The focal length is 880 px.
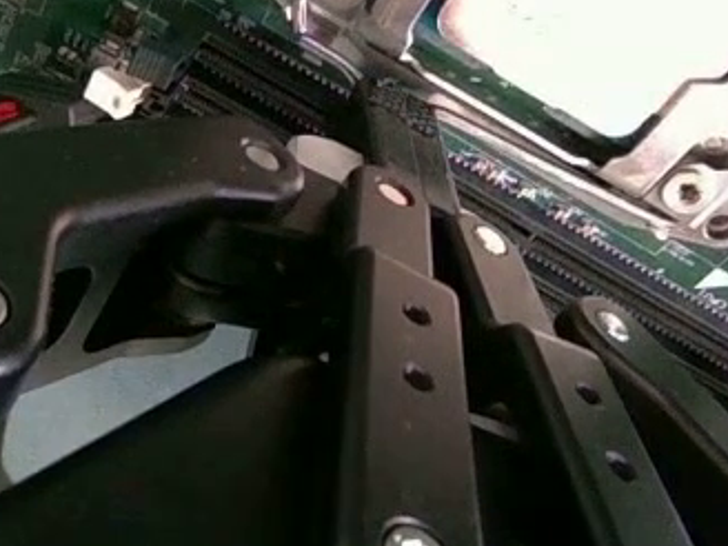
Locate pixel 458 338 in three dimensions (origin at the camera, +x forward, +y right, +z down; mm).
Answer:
(95, 10, 7)

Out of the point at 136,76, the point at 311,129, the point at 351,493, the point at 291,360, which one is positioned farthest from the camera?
the point at 311,129

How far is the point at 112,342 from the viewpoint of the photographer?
4.16 inches

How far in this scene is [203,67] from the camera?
0.155 m

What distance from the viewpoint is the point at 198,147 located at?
10.7 cm

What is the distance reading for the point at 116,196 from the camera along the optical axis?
0.092 metres

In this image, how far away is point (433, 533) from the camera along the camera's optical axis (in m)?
0.069

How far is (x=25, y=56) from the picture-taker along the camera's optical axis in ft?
0.541

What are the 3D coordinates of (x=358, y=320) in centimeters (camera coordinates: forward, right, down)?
(8.9, -0.1, 0.5)

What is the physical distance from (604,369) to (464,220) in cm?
2.8

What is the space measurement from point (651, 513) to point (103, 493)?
48 millimetres

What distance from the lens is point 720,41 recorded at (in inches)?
5.29

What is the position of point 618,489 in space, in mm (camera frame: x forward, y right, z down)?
(83, 23, 20)

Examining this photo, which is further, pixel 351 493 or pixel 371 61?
pixel 371 61

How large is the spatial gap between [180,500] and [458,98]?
3.81 inches

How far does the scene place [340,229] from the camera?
0.363 feet

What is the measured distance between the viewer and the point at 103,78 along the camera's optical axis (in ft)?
0.470

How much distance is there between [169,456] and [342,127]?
0.092 meters

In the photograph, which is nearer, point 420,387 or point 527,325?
point 420,387

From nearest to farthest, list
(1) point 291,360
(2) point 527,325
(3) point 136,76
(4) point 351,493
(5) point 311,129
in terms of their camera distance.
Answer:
(4) point 351,493 < (1) point 291,360 < (2) point 527,325 < (3) point 136,76 < (5) point 311,129

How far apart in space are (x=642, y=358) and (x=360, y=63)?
69 mm

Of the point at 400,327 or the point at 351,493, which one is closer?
the point at 351,493

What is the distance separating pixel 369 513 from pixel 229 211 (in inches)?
1.89
